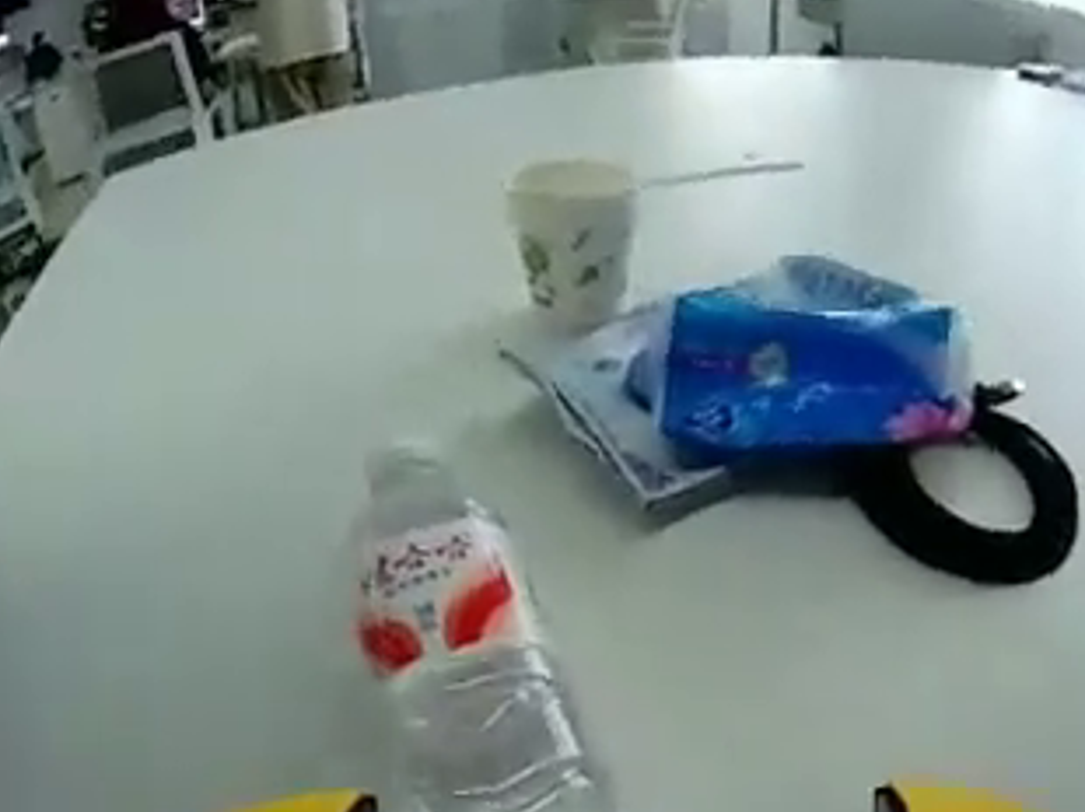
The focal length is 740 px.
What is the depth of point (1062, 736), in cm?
20.7
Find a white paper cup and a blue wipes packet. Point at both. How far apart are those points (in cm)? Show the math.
White paper cup: pixel (568, 201), depth ≈ 34.5 cm
Blue wipes packet: pixel (817, 355), depth ≈ 31.7 cm
Gap across the image ≈ 13.8 cm
Depth gap = 34.5 - 31.7 = 2.8 cm
Total distance = sqrt(gap across the image^2 + depth gap^2) = sqrt(13.8^2 + 2.8^2) = 14.1 cm
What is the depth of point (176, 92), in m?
1.95
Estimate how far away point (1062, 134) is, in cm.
88.1
